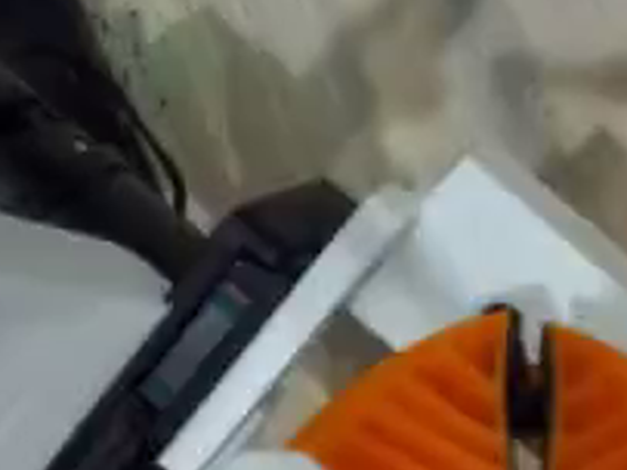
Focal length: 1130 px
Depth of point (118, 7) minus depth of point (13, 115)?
approximately 18.5cm
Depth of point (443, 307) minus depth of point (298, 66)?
approximately -19.7cm
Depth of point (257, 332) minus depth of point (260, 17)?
approximately -19.6cm
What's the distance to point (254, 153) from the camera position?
approximately 42.9cm
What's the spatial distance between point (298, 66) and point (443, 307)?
approximately 21.3cm
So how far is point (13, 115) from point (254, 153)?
approximately 17.9cm
